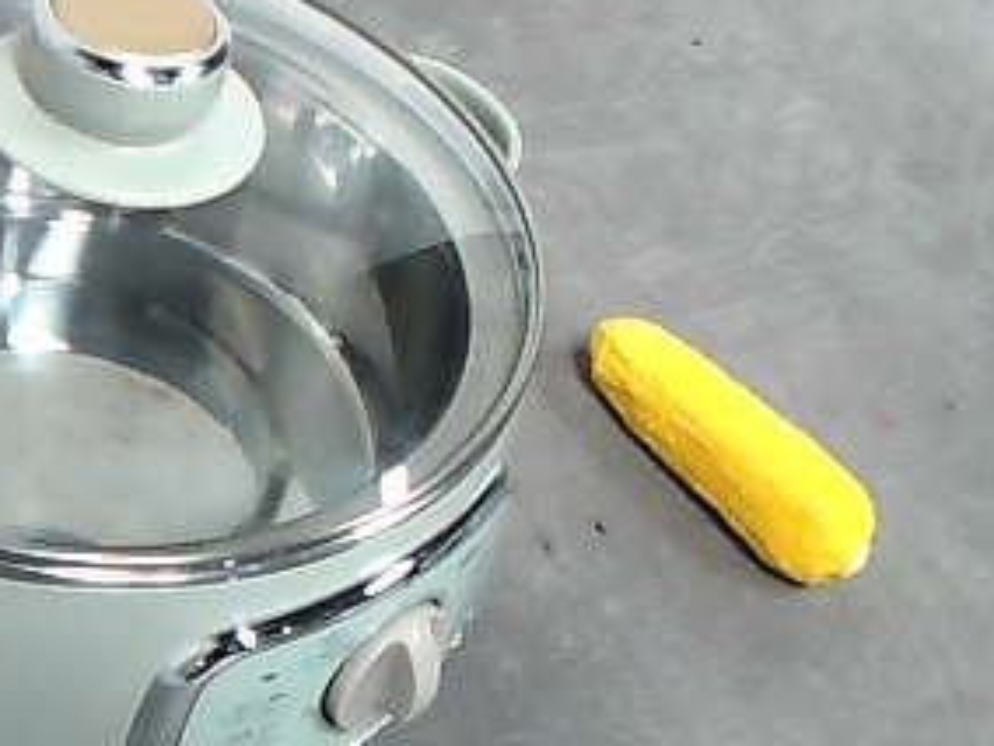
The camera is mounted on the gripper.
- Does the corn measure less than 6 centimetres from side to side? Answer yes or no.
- yes
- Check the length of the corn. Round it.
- around 14 centimetres
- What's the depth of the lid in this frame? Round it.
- around 49 centimetres
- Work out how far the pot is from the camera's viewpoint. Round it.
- around 52 centimetres
